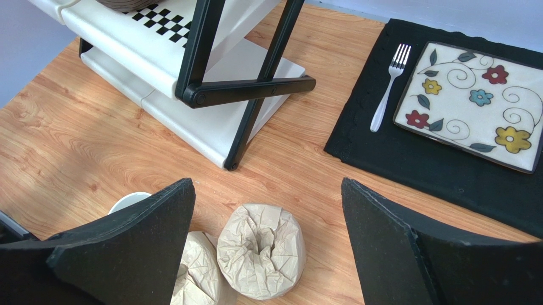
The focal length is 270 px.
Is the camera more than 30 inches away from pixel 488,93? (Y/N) N
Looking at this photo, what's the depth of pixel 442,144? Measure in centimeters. approximately 44.6 centimeters
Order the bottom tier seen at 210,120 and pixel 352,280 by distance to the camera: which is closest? pixel 352,280
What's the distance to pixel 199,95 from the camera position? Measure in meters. approximately 0.279 meters
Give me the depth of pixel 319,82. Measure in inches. approximately 21.3 inches
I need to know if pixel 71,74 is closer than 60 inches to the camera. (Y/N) Y
